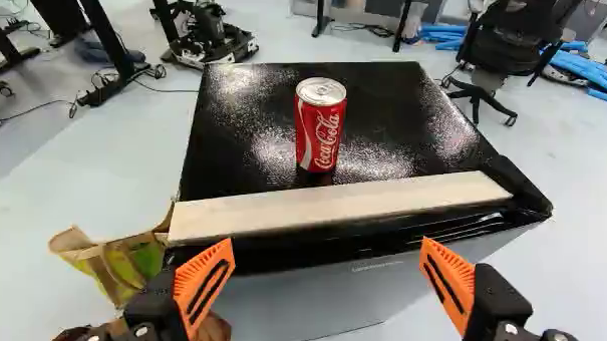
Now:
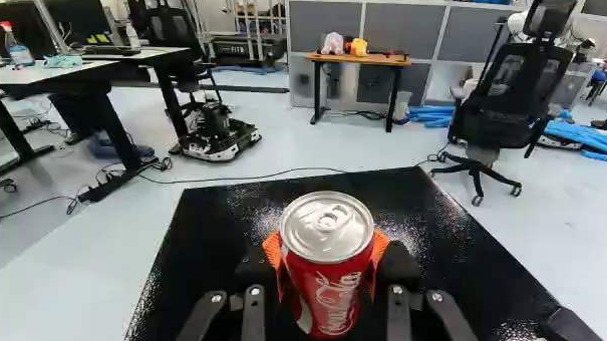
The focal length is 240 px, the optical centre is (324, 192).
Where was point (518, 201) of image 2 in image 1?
[510, 131]
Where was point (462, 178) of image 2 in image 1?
[461, 104]
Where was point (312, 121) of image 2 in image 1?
[314, 34]
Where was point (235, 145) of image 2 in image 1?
[231, 55]
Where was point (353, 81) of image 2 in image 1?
out of view
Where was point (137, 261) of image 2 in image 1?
[148, 163]
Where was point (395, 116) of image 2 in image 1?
[405, 34]
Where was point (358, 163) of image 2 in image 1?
hidden
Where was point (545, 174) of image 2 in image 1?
[544, 107]
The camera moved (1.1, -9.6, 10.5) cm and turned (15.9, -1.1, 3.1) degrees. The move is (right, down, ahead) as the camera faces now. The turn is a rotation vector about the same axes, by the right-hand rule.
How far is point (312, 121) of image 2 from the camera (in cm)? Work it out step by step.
In image 1: (314, 34)
Lens distortion: small
With the camera's turn undone = (314, 34) rotated by (-15.9, 1.1, -3.1) degrees = (314, 117)
Parallax in y = 117 - 121 = -4 px, too small to triangulate
Depth ≈ 277.6 cm
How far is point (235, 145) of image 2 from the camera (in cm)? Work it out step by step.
In image 1: (231, 55)
Lens distortion: small
With the camera's turn undone = (231, 55) rotated by (-15.9, 1.1, -3.1) degrees = (241, 138)
Parallax in y = 138 - 145 = -7 px, too small to triangulate
Depth ≈ 204.6 cm
